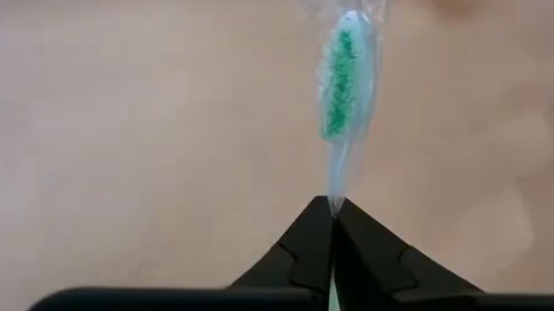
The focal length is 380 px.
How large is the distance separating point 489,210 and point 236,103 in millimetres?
199

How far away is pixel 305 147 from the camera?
23.0cm

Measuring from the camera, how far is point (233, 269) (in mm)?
196

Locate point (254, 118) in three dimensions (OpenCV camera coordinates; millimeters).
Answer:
(-13, -22, 222)

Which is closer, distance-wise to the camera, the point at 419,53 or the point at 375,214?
the point at 375,214

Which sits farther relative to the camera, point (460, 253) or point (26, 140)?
point (460, 253)

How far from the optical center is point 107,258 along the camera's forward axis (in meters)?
0.177

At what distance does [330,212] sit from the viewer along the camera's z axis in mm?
92

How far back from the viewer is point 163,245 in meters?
0.187

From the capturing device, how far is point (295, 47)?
0.811 feet

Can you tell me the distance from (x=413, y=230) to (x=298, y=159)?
0.292 ft

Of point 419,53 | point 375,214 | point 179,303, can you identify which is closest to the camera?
point 179,303

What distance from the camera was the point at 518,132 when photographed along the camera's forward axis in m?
0.308

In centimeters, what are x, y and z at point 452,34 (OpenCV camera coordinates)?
(14.7, -10.2, 31.1)

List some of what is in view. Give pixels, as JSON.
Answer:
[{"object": "green-bristled toothbrush", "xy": [342, 96]}]

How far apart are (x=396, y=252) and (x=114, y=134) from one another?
0.530 feet

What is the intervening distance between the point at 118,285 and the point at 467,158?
244 mm

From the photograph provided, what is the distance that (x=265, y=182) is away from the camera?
215 mm
